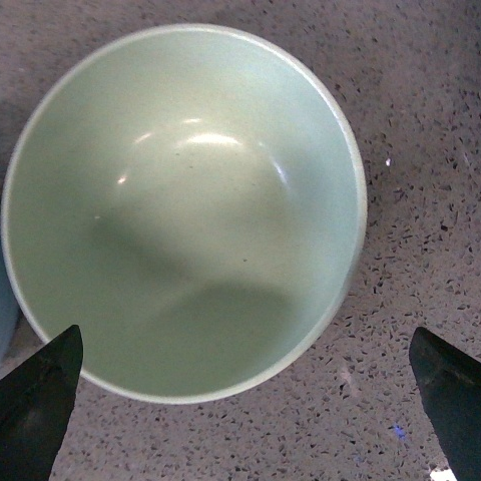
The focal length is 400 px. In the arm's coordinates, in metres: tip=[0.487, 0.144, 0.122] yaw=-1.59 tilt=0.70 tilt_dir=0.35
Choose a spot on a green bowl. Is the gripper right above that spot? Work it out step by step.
Green bowl: pixel (184, 219)
Going straight down, the gripper lands at: (267, 319)
Gap right in the picture ≈ -0.038 m
Gap up in the picture ≈ 0.043 m
Picture right, in the arm's axes = (cos(yaw), sin(yaw)) = (cos(-1.59), sin(-1.59)) = (-0.019, -1.000)
Picture up, in the arm's axes = (-sin(yaw), cos(yaw)) = (1.000, -0.019)
Move = gap right · picture right + gap up · picture up = -0.038 · (-0.019, -1.000) + 0.043 · (1.000, -0.019) = (0.044, 0.037) m
Target = tip + move = (0.487, 0.144) + (0.044, 0.037) = (0.531, 0.181) m
Length of the move = √(0.044² + 0.037²) = 0.057 m
Lined up (within 0.02 m)? 0.057 ≥ 0.02, so no
